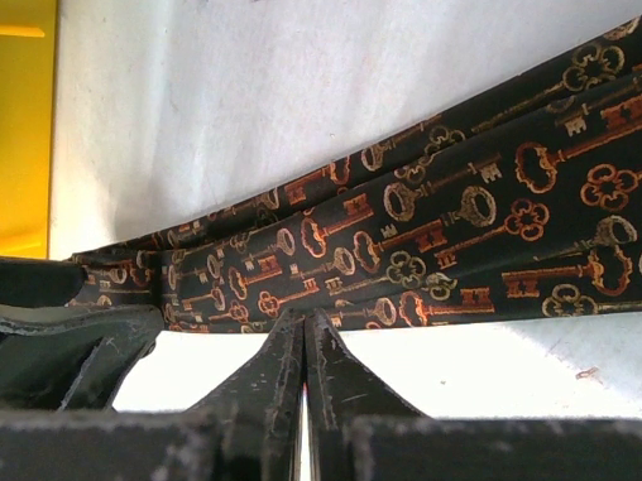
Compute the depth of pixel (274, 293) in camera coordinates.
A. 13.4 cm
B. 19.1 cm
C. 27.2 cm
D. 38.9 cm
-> B
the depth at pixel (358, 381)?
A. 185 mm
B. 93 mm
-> B
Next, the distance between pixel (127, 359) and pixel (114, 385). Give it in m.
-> 0.011 m.
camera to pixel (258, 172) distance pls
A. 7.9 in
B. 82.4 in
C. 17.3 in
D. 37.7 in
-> A
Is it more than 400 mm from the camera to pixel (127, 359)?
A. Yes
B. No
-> B
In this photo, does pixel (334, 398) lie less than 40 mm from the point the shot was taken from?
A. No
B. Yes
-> A
